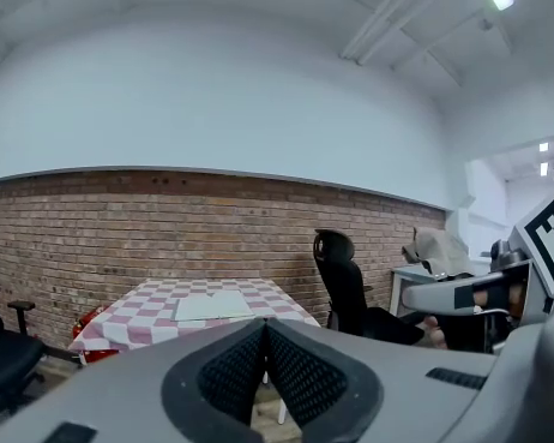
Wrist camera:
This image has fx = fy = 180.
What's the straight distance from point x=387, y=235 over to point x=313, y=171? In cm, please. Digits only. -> 102
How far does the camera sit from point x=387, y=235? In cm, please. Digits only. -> 160
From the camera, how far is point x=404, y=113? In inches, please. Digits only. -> 64
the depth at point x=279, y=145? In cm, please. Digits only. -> 113
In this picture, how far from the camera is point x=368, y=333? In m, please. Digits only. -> 0.83
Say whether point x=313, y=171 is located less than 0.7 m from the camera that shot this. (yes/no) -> no
